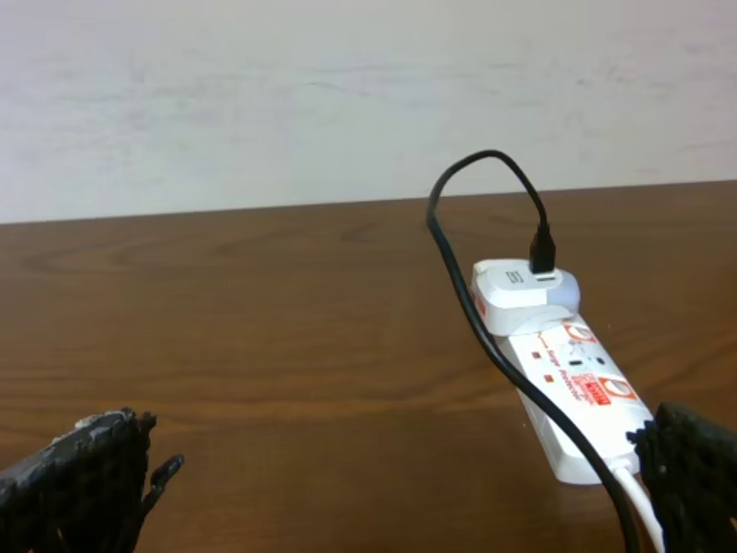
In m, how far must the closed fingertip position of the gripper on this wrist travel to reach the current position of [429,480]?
0.203

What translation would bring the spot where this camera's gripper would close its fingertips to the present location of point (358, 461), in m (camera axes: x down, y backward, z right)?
(0.074, -0.197, -0.009)

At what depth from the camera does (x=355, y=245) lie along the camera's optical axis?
1.711ft

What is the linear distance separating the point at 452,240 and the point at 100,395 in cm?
34.5

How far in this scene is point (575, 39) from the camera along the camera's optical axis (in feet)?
1.761

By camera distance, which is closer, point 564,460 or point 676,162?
point 564,460

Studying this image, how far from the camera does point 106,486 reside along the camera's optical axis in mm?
84

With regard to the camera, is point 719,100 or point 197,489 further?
point 719,100

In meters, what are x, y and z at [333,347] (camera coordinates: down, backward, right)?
(0.054, -0.380, -0.026)

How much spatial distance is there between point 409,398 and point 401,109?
1.169 feet

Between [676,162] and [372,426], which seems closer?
[372,426]

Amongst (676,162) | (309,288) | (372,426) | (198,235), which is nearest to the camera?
(372,426)

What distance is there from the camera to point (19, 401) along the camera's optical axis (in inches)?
13.76

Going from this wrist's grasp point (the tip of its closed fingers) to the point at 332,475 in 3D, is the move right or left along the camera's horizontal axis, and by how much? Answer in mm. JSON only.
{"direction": "left", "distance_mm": 23}

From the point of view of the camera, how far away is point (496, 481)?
10.83 inches

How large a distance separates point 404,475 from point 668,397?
0.602 feet

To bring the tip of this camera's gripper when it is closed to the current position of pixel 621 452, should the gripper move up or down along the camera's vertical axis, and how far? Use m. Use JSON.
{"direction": "down", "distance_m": 0.058}

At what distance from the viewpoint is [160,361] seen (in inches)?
14.87

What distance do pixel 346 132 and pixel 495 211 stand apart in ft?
0.639

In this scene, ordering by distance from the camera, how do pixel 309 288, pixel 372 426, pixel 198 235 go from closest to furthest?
pixel 372 426, pixel 309 288, pixel 198 235

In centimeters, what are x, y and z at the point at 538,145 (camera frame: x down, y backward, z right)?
(-15.9, -59.5, 20.6)

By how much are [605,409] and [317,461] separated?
0.169m

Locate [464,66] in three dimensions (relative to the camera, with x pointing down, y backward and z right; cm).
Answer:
(-23.2, -54.5, 10.6)

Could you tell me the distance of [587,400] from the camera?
28.8 centimetres

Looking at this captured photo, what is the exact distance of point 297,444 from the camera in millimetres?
305

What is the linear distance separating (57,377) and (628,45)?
64.0cm

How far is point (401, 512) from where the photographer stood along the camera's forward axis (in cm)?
26.3
